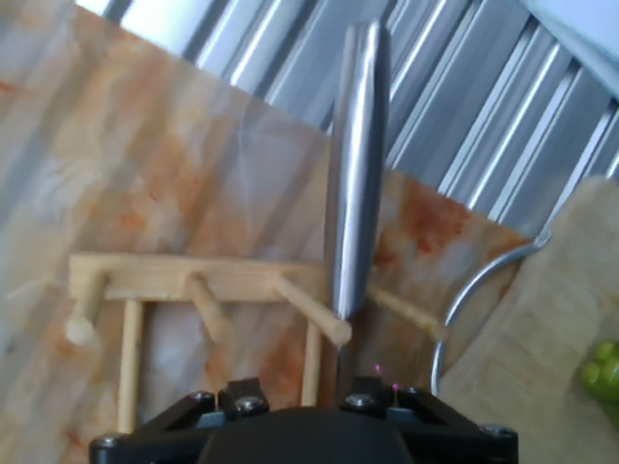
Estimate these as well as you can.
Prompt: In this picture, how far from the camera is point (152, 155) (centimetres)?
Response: Approximately 29.0 cm.

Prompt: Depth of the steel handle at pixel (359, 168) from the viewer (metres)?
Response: Approximately 0.243 m.

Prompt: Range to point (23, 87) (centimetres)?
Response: Approximately 27.1 cm.

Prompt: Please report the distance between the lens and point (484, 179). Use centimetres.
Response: Approximately 35.0 cm.

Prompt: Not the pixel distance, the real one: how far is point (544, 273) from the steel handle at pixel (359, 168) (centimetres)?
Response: Approximately 16.8 cm.

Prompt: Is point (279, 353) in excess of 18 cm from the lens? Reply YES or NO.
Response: YES.

